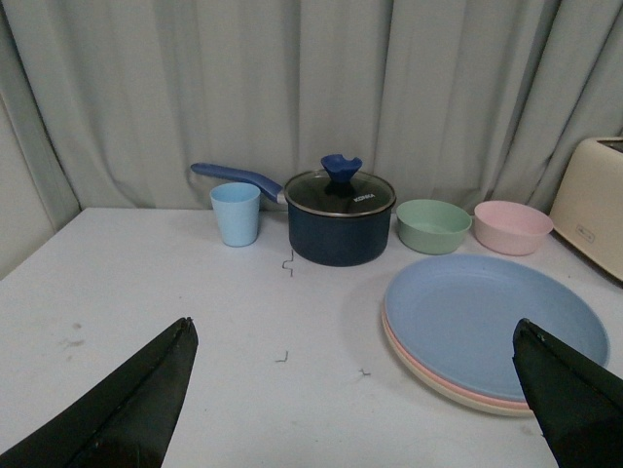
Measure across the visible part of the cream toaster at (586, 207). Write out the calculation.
Physical size ≈ 18.3 cm
Endpoints: (586, 139), (586, 255)
Apparent size = 255 - 139 = 116 px
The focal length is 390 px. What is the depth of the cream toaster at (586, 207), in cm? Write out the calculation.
Depth = focal length × physical size / apparent size = 390 × 18.3 / 116 = 61.5 cm
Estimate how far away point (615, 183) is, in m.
0.544
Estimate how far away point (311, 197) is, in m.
0.567
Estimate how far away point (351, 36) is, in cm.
53.8
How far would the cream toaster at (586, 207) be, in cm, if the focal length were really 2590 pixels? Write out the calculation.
Depth = focal length × physical size / apparent size = 2590 × 18.3 / 116 = 408.6 cm
